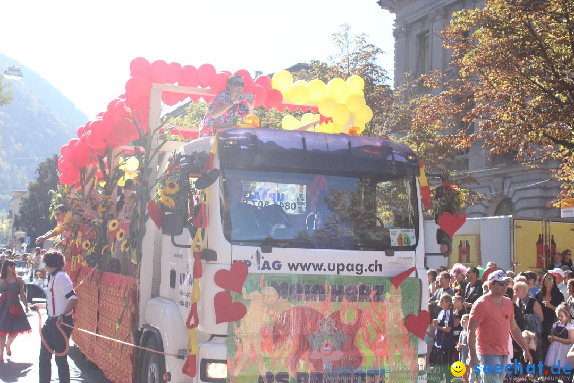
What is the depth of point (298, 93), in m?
8.586
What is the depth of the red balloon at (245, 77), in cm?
820.3
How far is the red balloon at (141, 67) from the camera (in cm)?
738.3
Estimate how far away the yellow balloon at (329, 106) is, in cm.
795.3
